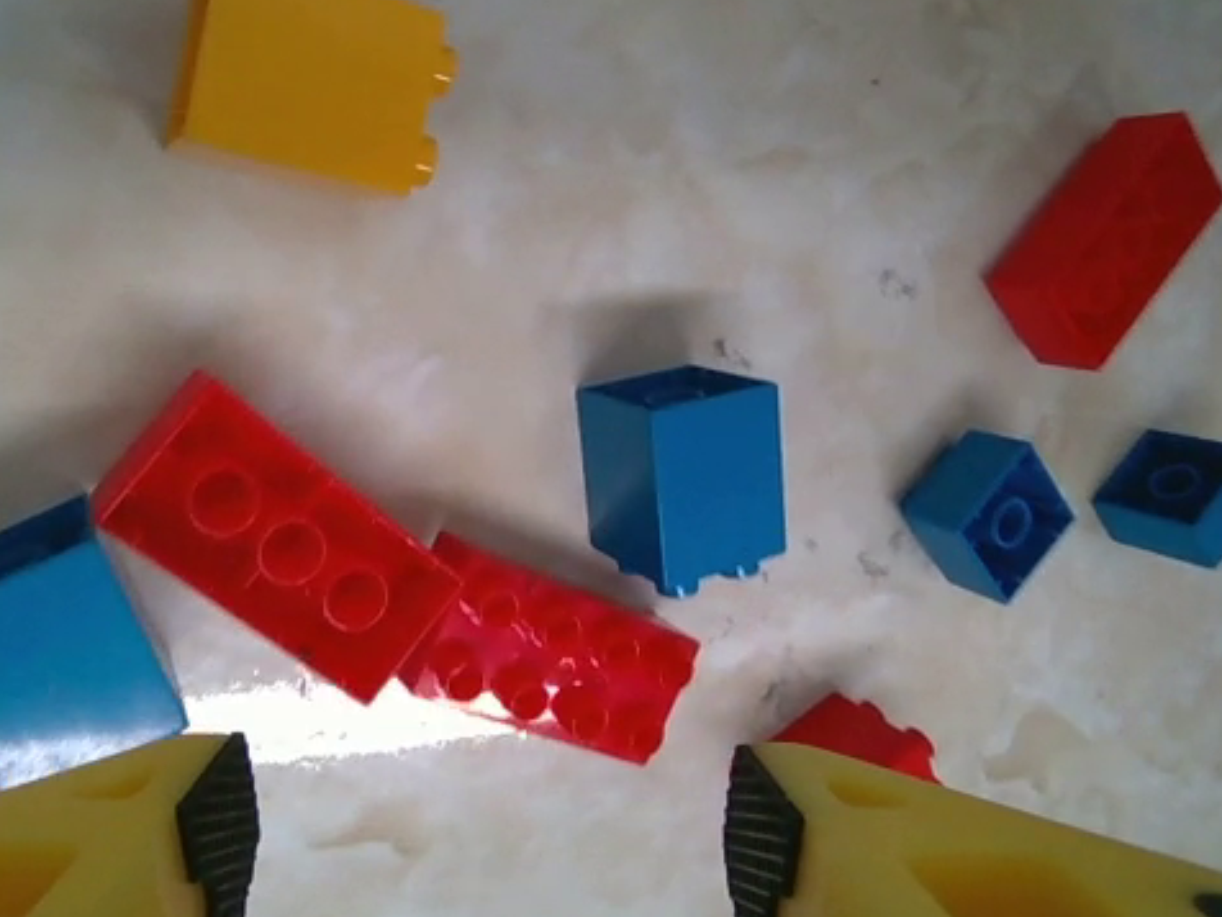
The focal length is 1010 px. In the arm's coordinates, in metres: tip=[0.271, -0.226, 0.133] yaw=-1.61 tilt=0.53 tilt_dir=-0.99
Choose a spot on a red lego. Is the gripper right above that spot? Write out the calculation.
Red lego: pixel (1107, 237)
Spot straight below the gripper: (255, 528)
Error right in the image ≈ 0.219 m
Error up in the image ≈ 0.056 m
Image right, in the arm's axes = (cos(yaw), sin(yaw)) = (cos(-1.61), sin(-1.61)) = (-0.039, -0.999)
Image up, in the arm's axes = (-sin(yaw), cos(yaw)) = (0.999, -0.039)
Move = error right · image right + error up · image up = 0.219 · (-0.039, -0.999) + 0.056 · (0.999, -0.039) = (0.047, -0.221) m
Goal = tip + move = (0.271, -0.226) + (0.047, -0.221) = (0.318, -0.447) m
Length of the move = √(0.047² + (-0.221)²) = 0.226 m
Lined up (within 0.02 m)? 0.226 ≥ 0.02, so no
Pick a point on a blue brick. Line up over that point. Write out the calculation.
Blue brick: pixel (681, 443)
Spot straight below the gripper: (255, 528)
Error right in the image ≈ 0.084 m
Error up in the image ≈ 0.012 m
Image right, in the arm's axes = (cos(yaw), sin(yaw)) = (cos(-1.61), sin(-1.61)) = (-0.039, -0.999)
Image up, in the arm's axes = (-sin(yaw), cos(yaw)) = (0.999, -0.039)
Move = error right · image right + error up · image up = 0.084 · (-0.039, -0.999) + 0.012 · (0.999, -0.039) = (0.009, -0.084) m
Goal = tip + move = (0.271, -0.226) + (0.009, -0.084) = (0.280, -0.310) m
Length of the move = √(0.009² + (-0.084)²) = 0.084 m
Lined up before the move (within 0.02 m)? 0.084 ≥ 0.02, so no
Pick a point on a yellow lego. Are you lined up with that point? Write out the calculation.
Yellow lego: pixel (314, 70)
Spot straight below the gripper: (255, 528)
Error right in the image ≈ 0.009 m
Error up in the image ≈ 0.078 m
Image right, in the arm's axes = (cos(yaw), sin(yaw)) = (cos(-1.61), sin(-1.61)) = (-0.039, -0.999)
Image up, in the arm's axes = (-sin(yaw), cos(yaw)) = (0.999, -0.039)
Move = error right · image right + error up · image up = 0.009 · (-0.039, -0.999) + 0.078 · (0.999, -0.039) = (0.078, -0.012) m
Goal = tip + move = (0.271, -0.226) + (0.078, -0.012) = (0.349, -0.238) m
Length of the move = √(0.078² + (-0.012)²) = 0.079 m
Lined up (within 0.02 m)? 0.079 ≥ 0.02, so no
